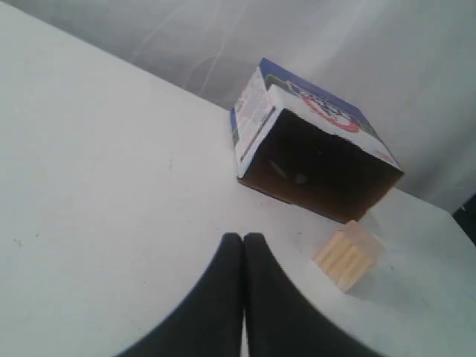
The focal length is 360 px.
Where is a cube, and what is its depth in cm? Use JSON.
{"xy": [348, 258], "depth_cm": 47.1}
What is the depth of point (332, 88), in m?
0.810
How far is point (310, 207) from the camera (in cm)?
60.6
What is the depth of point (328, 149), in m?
0.542
